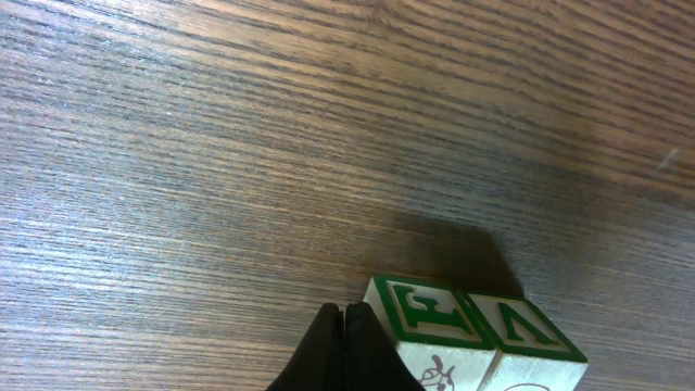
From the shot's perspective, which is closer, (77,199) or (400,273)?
(77,199)

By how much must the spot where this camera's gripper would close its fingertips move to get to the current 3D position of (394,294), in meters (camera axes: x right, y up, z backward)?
(0.014, 0.005, -0.008)

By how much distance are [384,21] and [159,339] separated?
11.4 cm

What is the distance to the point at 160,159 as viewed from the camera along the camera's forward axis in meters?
0.09

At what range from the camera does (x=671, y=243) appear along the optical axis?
0.12 metres

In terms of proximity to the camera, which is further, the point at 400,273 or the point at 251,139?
the point at 400,273

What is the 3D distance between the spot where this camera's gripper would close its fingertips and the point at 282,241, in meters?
0.03

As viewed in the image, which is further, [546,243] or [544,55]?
[546,243]

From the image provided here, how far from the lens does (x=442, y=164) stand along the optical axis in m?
0.10

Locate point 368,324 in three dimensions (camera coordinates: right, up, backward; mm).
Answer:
(4, -28, -78)

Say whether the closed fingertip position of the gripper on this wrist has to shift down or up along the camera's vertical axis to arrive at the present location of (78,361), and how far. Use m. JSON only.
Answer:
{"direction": "down", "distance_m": 0.018}

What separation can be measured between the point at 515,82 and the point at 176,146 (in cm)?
9.3

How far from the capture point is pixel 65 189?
0.09 meters

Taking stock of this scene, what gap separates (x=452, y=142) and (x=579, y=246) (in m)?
0.06

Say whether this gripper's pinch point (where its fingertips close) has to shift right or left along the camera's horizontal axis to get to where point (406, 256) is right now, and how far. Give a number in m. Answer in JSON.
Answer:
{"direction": "right", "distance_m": 0.019}

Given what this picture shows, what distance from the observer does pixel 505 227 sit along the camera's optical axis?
0.11 m

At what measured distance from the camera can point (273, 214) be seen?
10.1 centimetres

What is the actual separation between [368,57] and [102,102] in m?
0.07

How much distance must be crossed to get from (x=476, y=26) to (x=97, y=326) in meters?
0.14

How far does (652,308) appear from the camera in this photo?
13.4 cm

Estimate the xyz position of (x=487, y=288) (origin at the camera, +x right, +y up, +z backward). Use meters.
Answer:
(0.047, -0.031, -0.120)

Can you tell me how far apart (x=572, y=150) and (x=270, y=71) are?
0.298 feet

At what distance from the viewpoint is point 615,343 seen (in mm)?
138

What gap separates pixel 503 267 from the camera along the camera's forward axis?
11.8 centimetres

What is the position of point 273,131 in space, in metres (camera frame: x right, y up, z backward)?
(-0.020, 0.017, -0.093)
